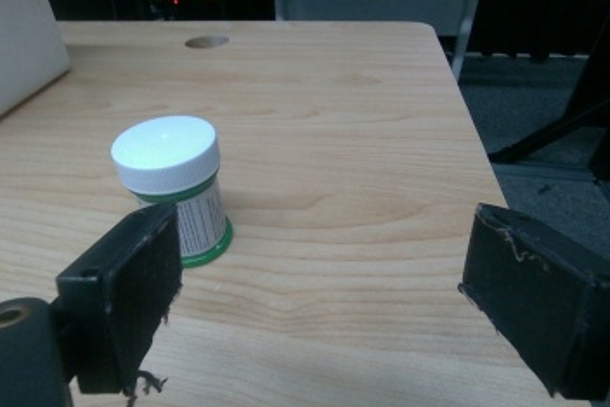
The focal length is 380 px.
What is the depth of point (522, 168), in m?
1.196
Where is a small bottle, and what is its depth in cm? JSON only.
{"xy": [165, 151], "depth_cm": 13.9}
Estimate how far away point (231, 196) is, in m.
0.205
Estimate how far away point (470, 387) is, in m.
0.123
